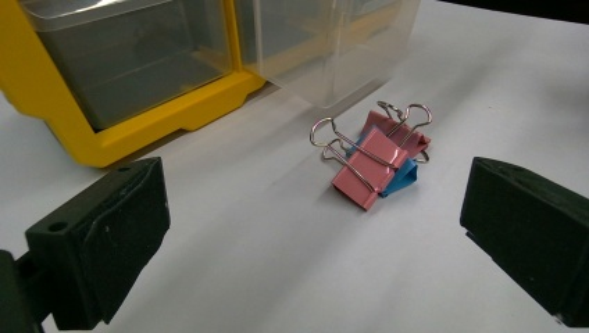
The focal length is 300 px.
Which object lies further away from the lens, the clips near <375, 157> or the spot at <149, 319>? The clips near <375, 157>
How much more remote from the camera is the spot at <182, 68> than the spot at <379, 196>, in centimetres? Roughly 3.4 cm
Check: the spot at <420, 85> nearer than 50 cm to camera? Yes
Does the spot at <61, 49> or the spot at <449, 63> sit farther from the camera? The spot at <449, 63>
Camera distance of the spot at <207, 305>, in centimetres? Roughly 13.2 cm
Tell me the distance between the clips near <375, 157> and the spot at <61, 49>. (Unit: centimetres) Roughly 18.0 cm
